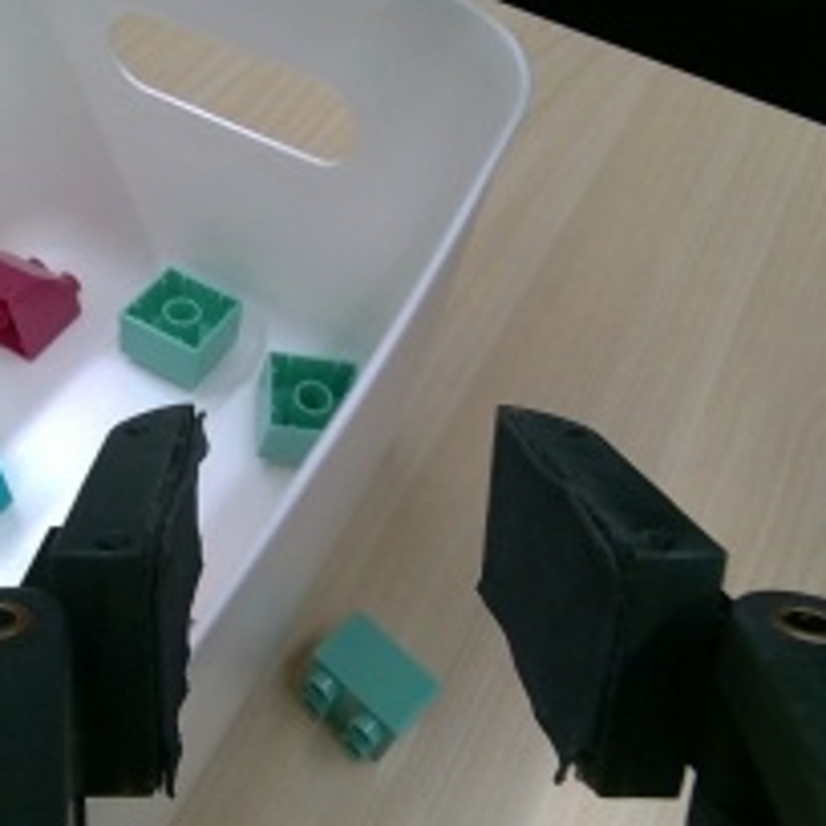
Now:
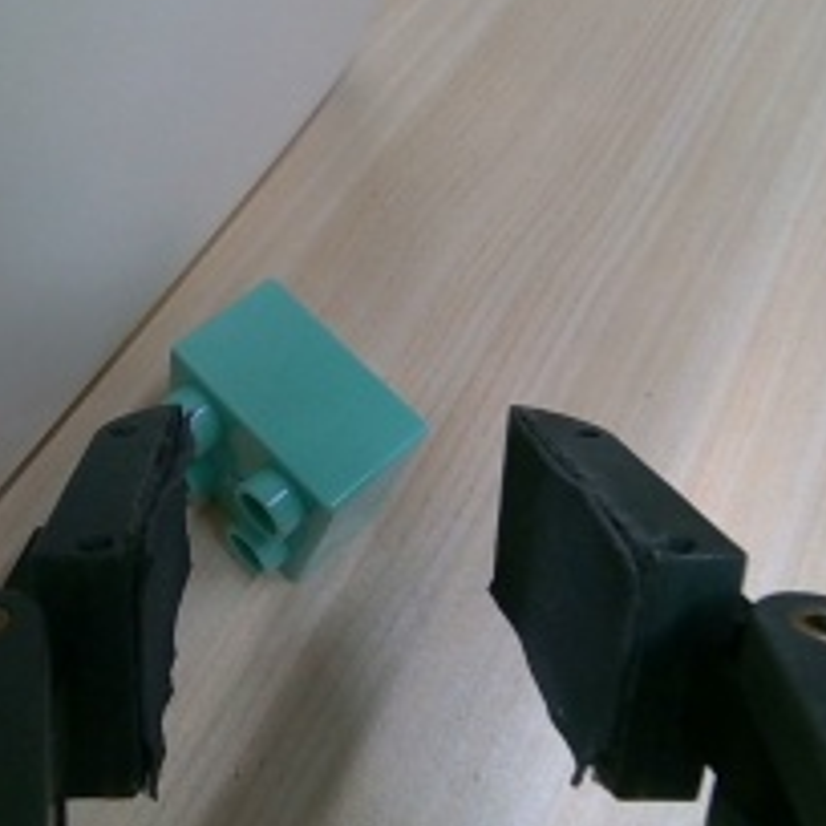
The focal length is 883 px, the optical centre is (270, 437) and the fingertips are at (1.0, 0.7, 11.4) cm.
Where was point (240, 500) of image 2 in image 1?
[348, 725]
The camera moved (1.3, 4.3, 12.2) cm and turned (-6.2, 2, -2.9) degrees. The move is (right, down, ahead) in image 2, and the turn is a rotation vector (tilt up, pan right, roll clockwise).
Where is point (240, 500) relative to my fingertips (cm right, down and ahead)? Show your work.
Match in image 1: (348, 725)
Lens distortion: small
Without the rotation = (348, 725) rotated by (6.2, -2, 2.9) degrees = (303, 625)
Shift in y = 625 − 500 = 125 px
Pixels from centre = 625 − 437 = 188 px
Depth = (focal length × move down − pixels from centre × move ahead) ÷ shift = (883 × 4.3 − 188 × 12.2) ÷ 125 = (3796.9 − 2293.6) ÷ 125 = 1503.3 ÷ 125 = 12.0 cm
Right of the camera = (x − centre x) × depth ÷ focal length = (240 − 270) × 12.0 ÷ 883 = -0.4 cm
Down from the camera = (y − centre y) × depth ÷ focal length = (500 − 437) × 12.0 ÷ 883 = 0.9 cm
Offset = (right, down, depth) − fingertips = (-0.4, 0.9, 12.0) − (1.0, 0.7, 11.4) = (-1.4, 0.2, 0.6) cm
Between the fingers? maybe
